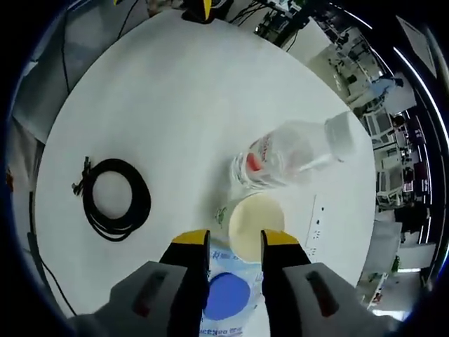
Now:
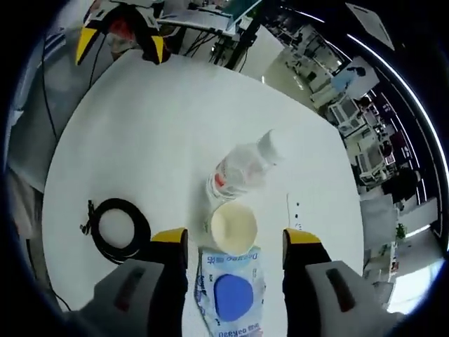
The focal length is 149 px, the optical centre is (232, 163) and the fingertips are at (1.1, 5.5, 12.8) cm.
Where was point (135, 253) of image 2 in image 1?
[128, 228]
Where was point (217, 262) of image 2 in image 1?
[221, 259]
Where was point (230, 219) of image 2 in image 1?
[253, 213]
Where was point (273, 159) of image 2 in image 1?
[342, 152]
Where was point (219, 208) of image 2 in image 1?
[246, 199]
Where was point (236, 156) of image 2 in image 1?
[281, 137]
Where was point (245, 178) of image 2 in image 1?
[281, 167]
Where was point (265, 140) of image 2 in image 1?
[341, 123]
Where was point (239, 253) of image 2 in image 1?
[252, 253]
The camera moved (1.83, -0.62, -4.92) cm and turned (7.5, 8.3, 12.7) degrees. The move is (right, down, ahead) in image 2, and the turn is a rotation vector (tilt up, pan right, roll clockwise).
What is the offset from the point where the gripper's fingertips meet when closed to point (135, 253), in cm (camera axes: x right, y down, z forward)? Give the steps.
In image 1: (128, 228)
Lens distortion: too large to triangulate
Estimated depth ≈ 16.2 cm
Right of the camera ≈ -15.0 cm
Down from the camera ≈ 14.0 cm
Offset = (right, down, depth) - fingertips = (-15.0, 14.0, 16.2) - (1.1, 5.5, 12.8) = (-16.1, 8.5, 3.4) cm
Between the fingers? no
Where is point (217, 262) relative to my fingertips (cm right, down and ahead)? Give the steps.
In image 1: (221, 259)
Lens distortion: too large to triangulate
Estimated depth ≈ 20.8 cm
Right of the camera ≈ -2.5 cm
Down from the camera ≈ 16.7 cm
Offset = (right, down, depth) - fingertips = (-2.5, 16.7, 20.8) - (1.1, 5.5, 12.8) = (-3.6, 11.2, 8.0) cm
Between the fingers? no
